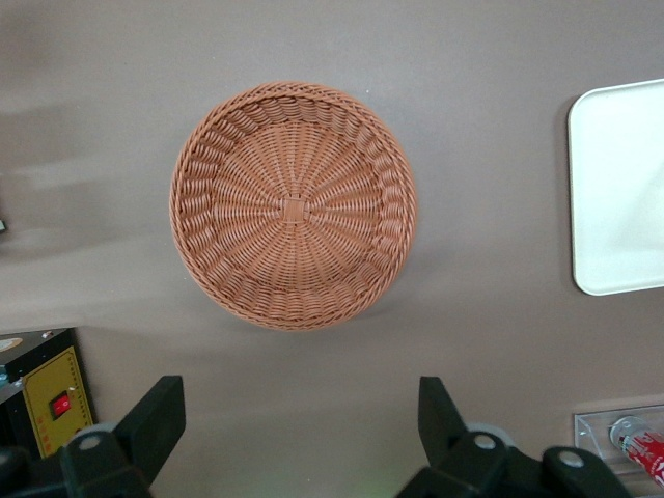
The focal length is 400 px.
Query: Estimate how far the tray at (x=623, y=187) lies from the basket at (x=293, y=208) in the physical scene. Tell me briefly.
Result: Going straight from the basket at (x=293, y=208) to the tray at (x=623, y=187) covers 42.8 cm.
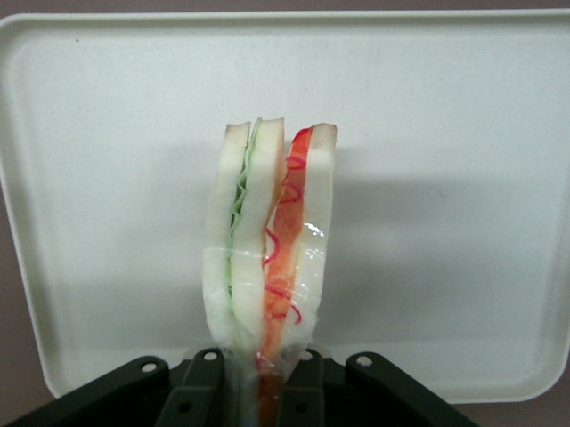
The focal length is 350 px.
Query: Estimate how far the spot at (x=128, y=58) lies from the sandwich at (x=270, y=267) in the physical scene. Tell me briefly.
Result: Going straight from the sandwich at (x=270, y=267) to the spot at (x=128, y=58) covers 16.1 cm.
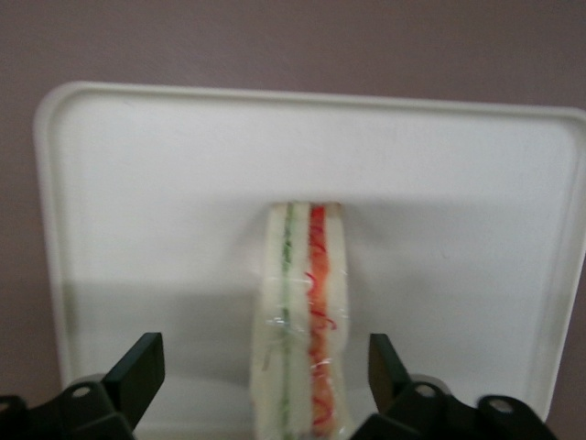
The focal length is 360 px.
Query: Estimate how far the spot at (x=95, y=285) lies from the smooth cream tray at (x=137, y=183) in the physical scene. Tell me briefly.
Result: Going straight from the smooth cream tray at (x=137, y=183) to the spot at (x=95, y=285) covers 8.3 cm.
